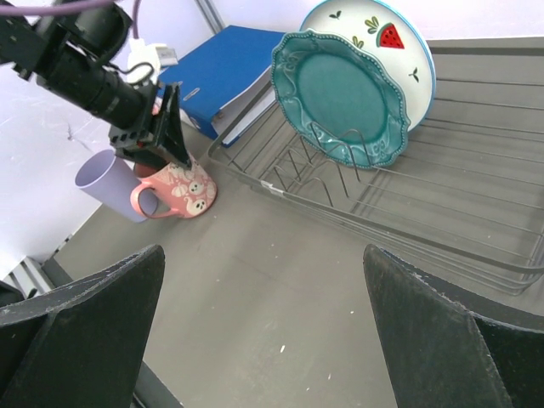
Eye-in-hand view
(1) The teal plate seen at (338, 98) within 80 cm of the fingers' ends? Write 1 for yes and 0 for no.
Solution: 1
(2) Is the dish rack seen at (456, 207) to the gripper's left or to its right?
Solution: Right
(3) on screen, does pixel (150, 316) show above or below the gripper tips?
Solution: Below
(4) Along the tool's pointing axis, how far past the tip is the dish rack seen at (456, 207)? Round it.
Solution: 0.17 m
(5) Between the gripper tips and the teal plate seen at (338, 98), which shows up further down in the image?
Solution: The gripper tips
